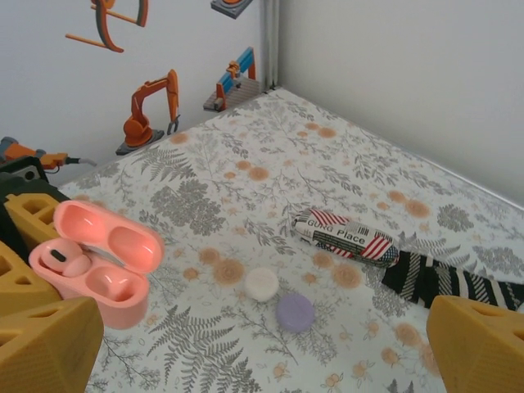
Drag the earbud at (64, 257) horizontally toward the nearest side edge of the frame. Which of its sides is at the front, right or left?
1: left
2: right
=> 1
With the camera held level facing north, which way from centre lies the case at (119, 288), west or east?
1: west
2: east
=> 1
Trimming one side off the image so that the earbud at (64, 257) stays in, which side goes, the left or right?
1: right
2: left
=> 1
